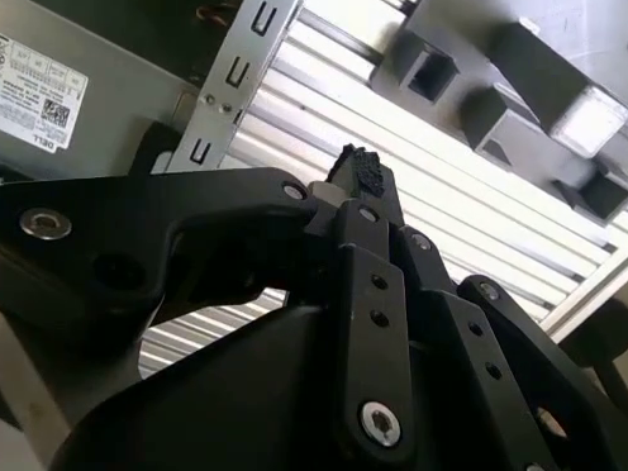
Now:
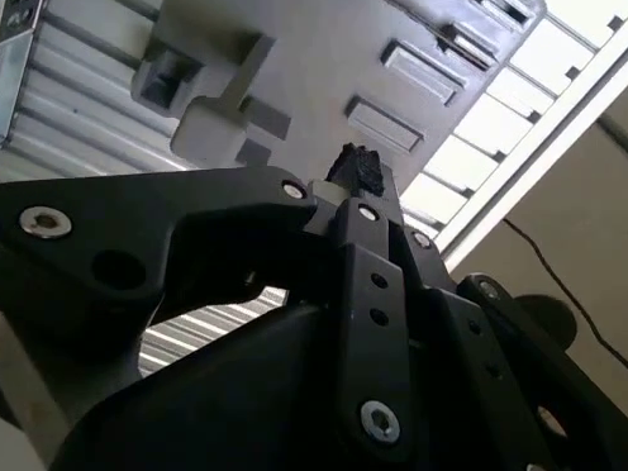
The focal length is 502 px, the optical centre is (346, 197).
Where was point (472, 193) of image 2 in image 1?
out of view
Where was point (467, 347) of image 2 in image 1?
on the gripper
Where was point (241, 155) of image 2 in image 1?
[485, 148]
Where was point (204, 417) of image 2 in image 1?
on the gripper
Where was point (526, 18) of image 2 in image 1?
out of view
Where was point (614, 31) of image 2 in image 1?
out of view
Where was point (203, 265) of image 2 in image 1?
on the gripper
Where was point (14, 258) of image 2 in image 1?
on the gripper
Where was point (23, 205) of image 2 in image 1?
on the gripper
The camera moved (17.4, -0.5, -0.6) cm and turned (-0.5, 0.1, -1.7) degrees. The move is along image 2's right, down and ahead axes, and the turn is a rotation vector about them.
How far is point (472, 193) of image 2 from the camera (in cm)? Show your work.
In image 1: out of view, so can't triangulate
Depth by eye ~ 41.1 cm
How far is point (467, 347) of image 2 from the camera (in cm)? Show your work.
In image 1: it moves with the camera, so can't triangulate
Depth by eye ~ 8.4 cm
